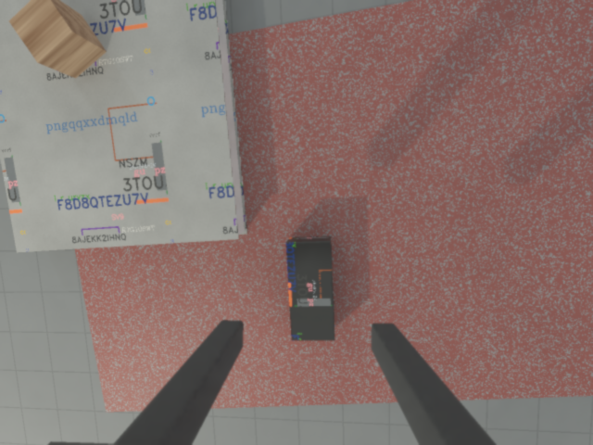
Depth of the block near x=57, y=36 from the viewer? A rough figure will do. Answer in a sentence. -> The distance between the lens and the block near x=57, y=36 is 17 centimeters.
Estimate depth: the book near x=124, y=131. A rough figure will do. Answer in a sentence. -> The book near x=124, y=131 lies at roughly 20 centimeters from the camera.
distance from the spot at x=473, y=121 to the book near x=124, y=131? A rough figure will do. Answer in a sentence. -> distance from the spot at x=473, y=121 to the book near x=124, y=131 is roughly 22 centimeters
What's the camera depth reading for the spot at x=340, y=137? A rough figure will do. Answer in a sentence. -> The distance between the lens and the spot at x=340, y=137 is 21 centimeters.
